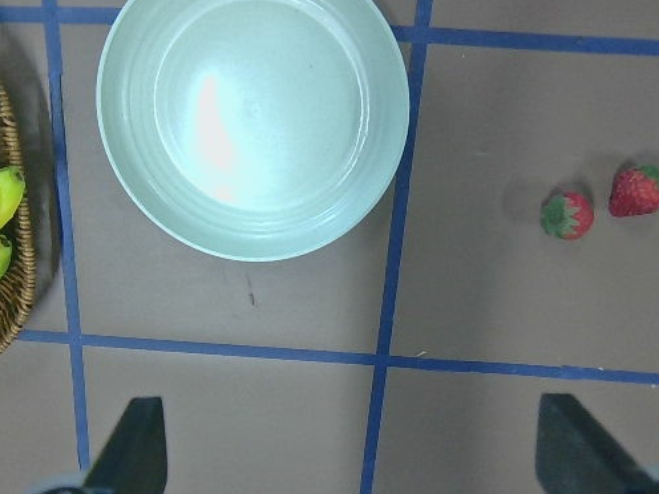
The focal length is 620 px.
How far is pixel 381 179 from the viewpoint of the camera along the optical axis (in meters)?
0.406

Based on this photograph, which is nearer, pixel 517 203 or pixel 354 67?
pixel 354 67

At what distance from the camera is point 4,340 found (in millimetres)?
434

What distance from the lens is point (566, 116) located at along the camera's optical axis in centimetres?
41.5

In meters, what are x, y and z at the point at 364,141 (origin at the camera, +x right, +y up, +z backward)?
(0.023, 0.069, -0.408)

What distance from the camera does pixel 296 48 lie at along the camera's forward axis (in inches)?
15.53

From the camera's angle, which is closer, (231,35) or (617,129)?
(231,35)

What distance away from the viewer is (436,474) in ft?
1.678

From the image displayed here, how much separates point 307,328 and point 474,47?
0.746 feet

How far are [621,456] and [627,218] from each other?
1.188 ft

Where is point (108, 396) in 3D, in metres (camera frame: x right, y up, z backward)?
(-0.177, -0.120, -0.489)

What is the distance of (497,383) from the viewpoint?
0.482 metres

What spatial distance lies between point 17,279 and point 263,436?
8.77 inches

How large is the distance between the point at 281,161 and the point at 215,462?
0.857 feet

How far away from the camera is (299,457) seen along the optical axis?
507mm

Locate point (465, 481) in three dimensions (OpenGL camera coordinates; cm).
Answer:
(11.2, -19.3, -51.3)

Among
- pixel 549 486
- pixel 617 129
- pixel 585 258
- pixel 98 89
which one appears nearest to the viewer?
pixel 549 486

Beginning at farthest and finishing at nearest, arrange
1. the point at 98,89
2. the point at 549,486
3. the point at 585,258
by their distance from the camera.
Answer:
the point at 585,258
the point at 98,89
the point at 549,486

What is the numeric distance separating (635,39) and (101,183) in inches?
14.31

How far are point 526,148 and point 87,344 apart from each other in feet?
1.159

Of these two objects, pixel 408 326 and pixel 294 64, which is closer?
pixel 294 64

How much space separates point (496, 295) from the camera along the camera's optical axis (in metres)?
0.458

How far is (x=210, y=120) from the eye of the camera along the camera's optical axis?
408mm
